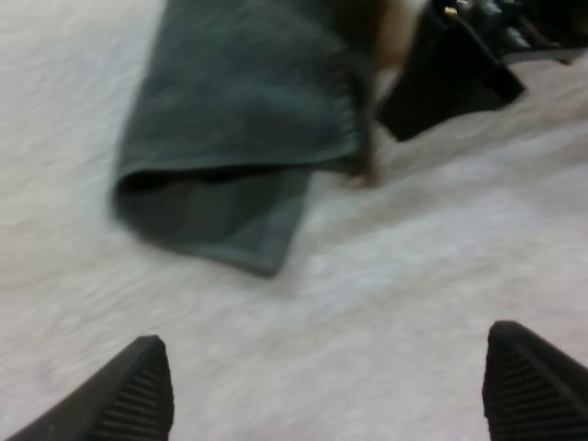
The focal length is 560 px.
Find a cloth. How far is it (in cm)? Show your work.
Location: (254, 100)
Edge pixels: (142, 88), (362, 149)
Size in pixels = √((362 - 142)² + (149 - 88)²) = 228 px
True size ≈ 14.5 cm
Distance from the camera = focal length · true size / size in pixels = 560 · 14.5 / 228 = 35.6 cm
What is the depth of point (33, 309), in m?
0.30
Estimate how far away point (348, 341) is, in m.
0.29
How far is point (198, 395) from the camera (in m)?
0.28
